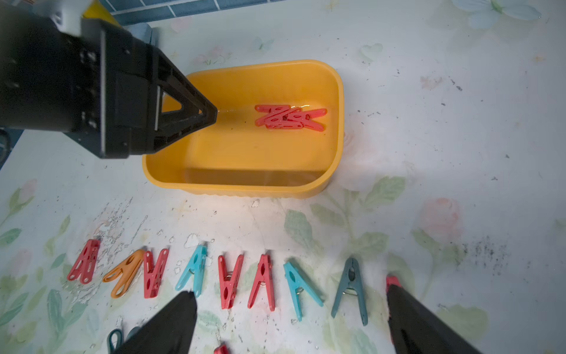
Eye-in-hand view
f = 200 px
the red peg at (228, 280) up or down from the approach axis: down
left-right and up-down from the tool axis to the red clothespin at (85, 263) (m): left by 0.29, down by 0.13
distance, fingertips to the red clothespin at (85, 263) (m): 0.34
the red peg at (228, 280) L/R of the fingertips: left
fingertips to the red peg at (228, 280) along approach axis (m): 0.10
